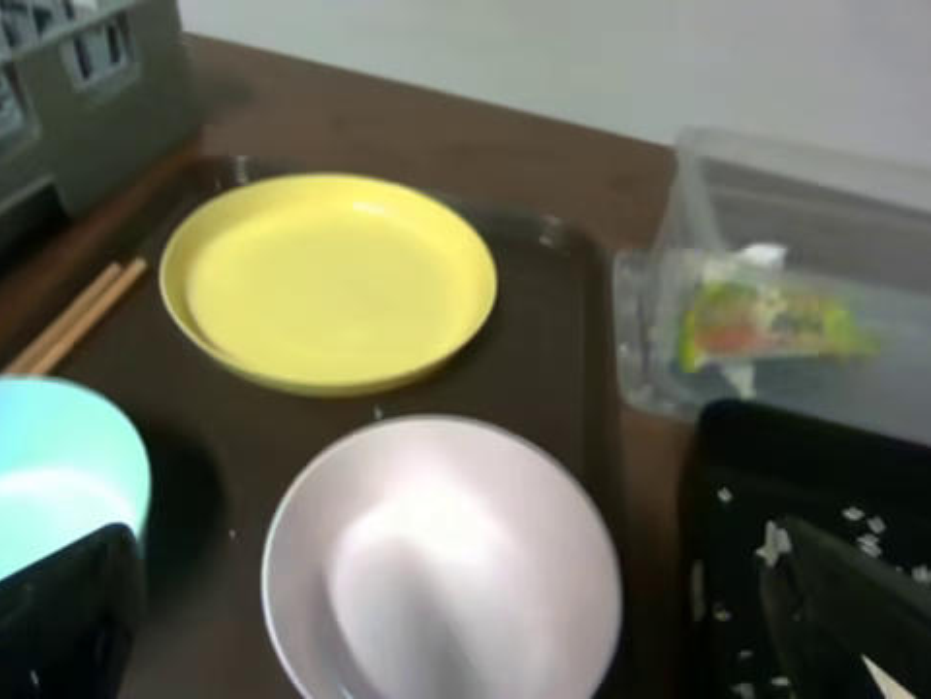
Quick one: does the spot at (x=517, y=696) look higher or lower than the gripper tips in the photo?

Lower.

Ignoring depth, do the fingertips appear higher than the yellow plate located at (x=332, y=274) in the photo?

No.

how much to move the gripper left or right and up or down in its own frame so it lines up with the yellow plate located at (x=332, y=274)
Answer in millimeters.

Left by 66 mm / down by 46 mm.

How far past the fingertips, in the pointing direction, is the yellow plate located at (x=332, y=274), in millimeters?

About 288 mm.

